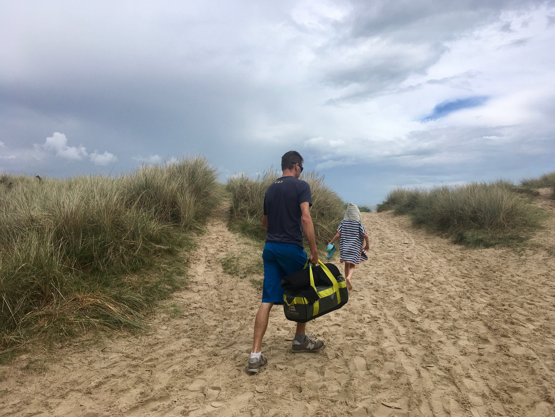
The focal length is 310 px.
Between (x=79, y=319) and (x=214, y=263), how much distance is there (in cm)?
301

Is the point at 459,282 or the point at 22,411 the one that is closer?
the point at 22,411

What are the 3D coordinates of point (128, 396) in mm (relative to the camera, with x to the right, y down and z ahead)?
(-1492, 1877, 3113)

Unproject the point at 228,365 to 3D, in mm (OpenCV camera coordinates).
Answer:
(-586, 1873, 3711)

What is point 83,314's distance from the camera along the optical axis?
4.21 metres

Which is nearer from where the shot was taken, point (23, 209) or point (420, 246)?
point (23, 209)

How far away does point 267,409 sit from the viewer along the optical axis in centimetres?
293

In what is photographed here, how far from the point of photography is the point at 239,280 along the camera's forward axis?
21.1 feet

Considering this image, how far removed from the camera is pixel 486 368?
3.53 metres

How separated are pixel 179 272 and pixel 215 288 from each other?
773 mm

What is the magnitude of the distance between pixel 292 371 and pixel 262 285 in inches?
117

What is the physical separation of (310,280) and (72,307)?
332cm

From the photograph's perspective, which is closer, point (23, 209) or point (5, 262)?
point (5, 262)

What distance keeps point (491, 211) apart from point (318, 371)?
28.9 feet

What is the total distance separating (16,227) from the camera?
18.4 ft

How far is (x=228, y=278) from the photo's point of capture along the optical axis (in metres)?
6.45

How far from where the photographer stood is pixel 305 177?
11.6 metres

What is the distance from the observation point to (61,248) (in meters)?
5.27

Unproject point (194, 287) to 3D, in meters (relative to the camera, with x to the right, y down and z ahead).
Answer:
(-1.57, 1.51, 5.90)

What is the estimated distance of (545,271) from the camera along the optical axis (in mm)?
6531

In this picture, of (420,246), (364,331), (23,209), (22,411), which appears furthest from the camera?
(420,246)

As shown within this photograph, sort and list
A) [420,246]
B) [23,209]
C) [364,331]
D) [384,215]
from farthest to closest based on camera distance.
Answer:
[384,215] → [420,246] → [23,209] → [364,331]

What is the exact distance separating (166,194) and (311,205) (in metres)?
5.41
